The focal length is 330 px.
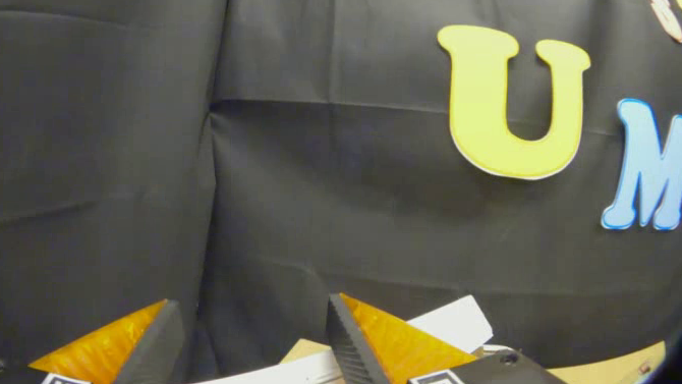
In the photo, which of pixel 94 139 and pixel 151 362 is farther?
pixel 94 139

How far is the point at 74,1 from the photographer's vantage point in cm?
33.5

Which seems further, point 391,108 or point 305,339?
point 305,339

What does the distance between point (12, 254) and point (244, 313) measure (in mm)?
575

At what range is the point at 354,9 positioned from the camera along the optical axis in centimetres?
61.9

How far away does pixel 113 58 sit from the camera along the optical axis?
0.455 meters

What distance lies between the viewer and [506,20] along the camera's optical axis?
1.792 ft

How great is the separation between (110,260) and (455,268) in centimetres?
72.5

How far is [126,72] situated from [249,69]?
287 mm

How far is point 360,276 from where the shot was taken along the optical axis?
0.689m

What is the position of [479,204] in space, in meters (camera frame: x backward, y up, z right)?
(-0.626, -0.033, 0.288)

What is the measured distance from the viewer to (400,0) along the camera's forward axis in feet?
1.943

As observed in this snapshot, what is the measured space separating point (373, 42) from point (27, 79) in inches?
26.39

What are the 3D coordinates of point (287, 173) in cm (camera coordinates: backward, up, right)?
(-69.3, 4.5, -11.5)

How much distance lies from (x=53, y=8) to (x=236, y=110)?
48.6cm

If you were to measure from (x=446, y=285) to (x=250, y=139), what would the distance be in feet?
1.893

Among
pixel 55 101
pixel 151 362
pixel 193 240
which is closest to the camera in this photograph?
pixel 151 362

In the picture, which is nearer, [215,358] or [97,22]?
[97,22]

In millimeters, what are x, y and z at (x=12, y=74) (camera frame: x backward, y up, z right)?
(-278, 206, -499)

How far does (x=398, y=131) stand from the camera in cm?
63.4

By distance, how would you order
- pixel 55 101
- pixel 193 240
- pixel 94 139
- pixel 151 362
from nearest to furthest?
pixel 151 362 < pixel 55 101 < pixel 94 139 < pixel 193 240

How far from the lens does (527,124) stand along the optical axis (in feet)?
1.906

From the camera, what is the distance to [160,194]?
636mm
